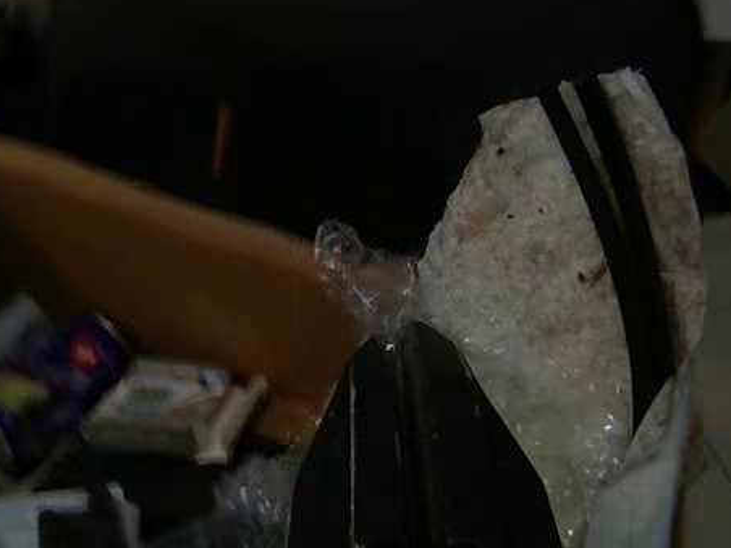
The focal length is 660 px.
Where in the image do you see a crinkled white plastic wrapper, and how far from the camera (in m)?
[571, 282], 0.114 m

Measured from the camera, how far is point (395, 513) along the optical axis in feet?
0.23

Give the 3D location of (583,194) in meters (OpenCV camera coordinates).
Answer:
(0.039, -0.014, 0.119)

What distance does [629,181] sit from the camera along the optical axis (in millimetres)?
110

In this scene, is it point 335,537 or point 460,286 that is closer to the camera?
point 335,537

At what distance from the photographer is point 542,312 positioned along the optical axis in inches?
4.45

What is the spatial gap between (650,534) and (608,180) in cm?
5.7

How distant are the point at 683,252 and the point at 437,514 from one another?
6.2 cm

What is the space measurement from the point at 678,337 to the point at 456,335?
0.112 feet

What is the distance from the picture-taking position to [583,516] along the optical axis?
0.10 meters

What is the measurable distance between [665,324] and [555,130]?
3.5cm

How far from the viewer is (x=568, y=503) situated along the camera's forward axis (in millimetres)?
99

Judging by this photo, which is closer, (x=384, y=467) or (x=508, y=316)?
(x=384, y=467)

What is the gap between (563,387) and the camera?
0.354 ft

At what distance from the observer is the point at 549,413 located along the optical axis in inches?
4.24

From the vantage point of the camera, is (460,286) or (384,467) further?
(460,286)

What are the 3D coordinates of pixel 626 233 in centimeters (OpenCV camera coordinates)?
(4.4, -0.7, 11.1)

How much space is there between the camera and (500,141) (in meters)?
0.11
